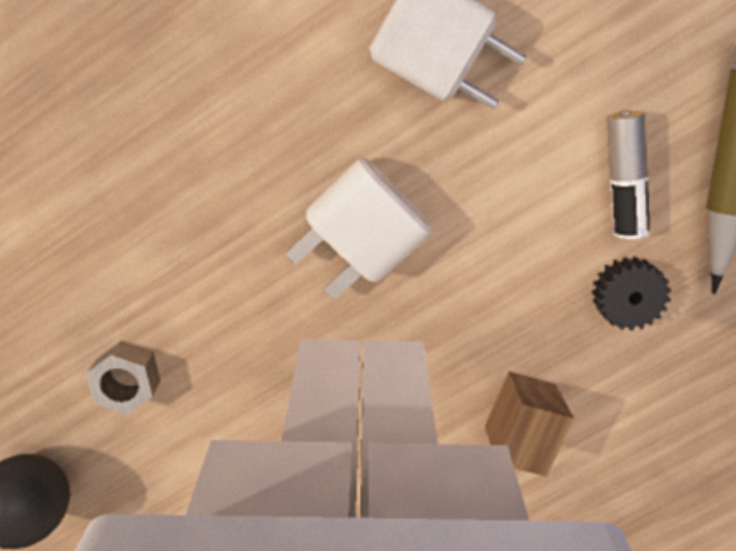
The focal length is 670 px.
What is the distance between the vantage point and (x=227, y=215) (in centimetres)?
28.0

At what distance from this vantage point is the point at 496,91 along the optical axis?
0.263 m

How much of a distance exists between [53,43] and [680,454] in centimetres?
33.1

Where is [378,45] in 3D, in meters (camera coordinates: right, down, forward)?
(0.004, -0.083, 0.237)

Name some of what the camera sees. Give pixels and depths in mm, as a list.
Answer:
- charger (438, 38): 235 mm
- battery (629, 174): 263 mm
- nut (116, 389): 304 mm
- block (530, 422): 288 mm
- gear (630, 294): 296 mm
- plug (362, 226): 261 mm

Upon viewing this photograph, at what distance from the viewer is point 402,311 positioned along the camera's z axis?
0.979 feet

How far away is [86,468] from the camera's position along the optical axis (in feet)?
1.069

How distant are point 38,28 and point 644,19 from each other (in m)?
0.232

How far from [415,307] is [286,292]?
2.25 inches

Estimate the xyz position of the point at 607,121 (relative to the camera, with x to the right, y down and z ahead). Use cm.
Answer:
(9.5, -6.1, 26.3)

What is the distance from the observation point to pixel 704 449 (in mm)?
328

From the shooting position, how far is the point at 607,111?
267mm

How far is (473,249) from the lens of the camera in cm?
28.8

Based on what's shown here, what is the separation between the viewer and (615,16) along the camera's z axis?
0.253 metres
